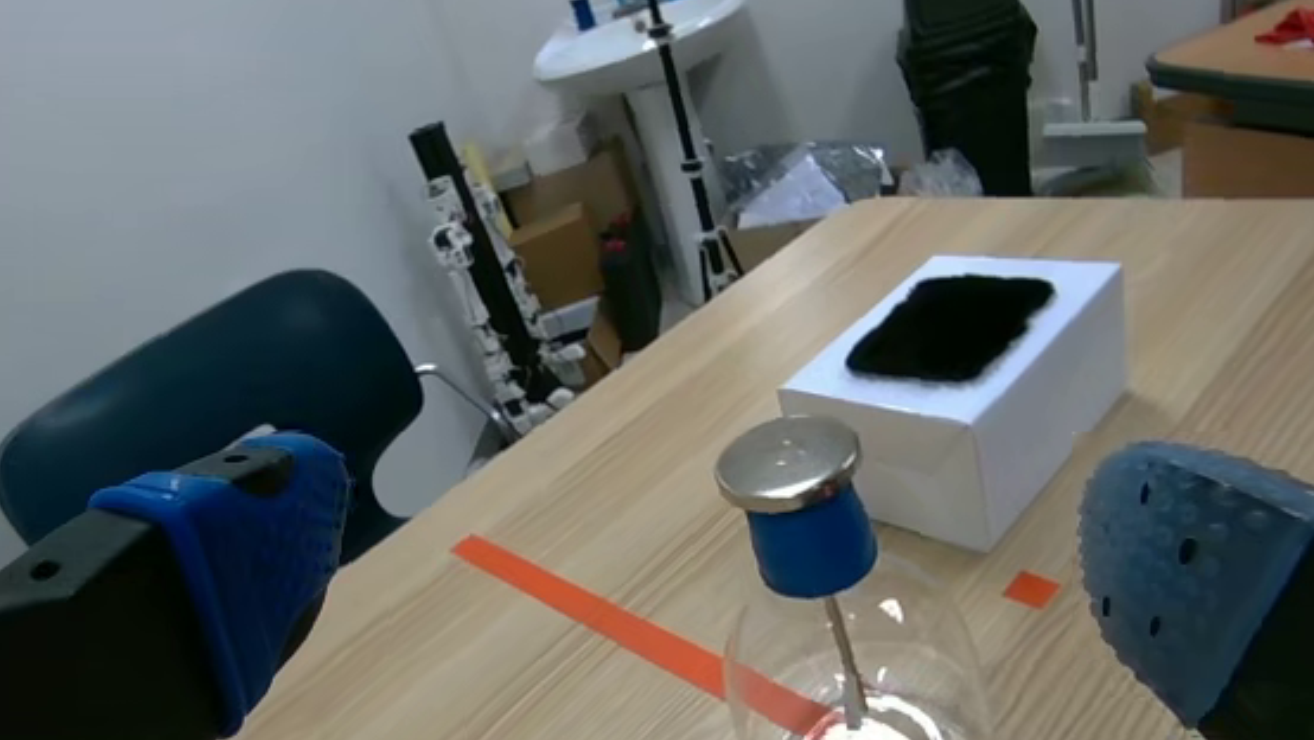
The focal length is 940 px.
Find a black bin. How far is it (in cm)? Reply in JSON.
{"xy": [971, 43], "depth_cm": 214.6}
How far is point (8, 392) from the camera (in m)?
1.133
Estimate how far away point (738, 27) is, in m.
2.276
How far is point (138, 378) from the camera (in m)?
0.953
